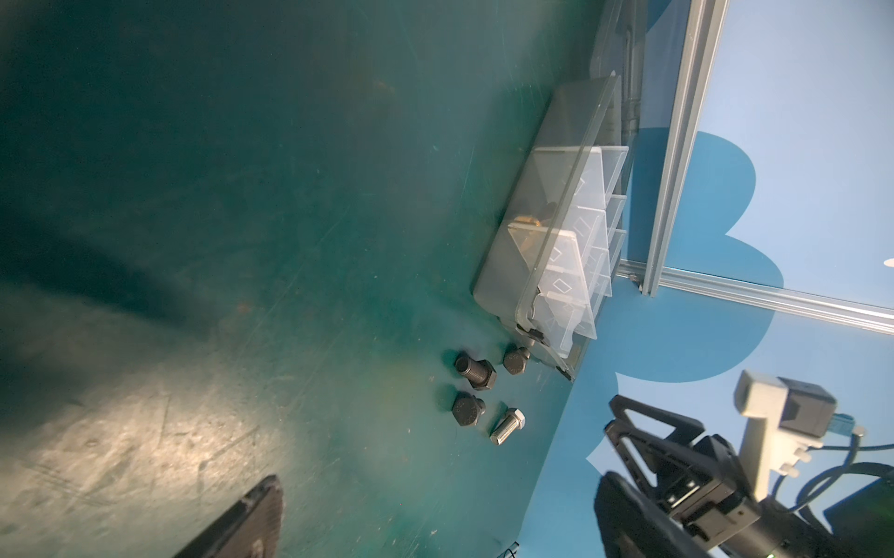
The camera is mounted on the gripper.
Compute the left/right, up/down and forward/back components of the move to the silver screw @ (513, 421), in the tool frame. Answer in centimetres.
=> It's 8.7 cm right, 22.0 cm down and 21.2 cm forward in the gripper's frame.
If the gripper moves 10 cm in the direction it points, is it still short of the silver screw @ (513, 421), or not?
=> Yes
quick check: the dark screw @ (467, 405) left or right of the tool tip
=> right
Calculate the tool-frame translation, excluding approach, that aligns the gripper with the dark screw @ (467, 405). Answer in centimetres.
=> The in-plane displacement from the gripper axis to the dark screw @ (467, 405) amounts to 2.2 cm right and 12.0 cm down.
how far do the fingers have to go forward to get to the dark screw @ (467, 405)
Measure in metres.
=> That'd be 0.138 m.
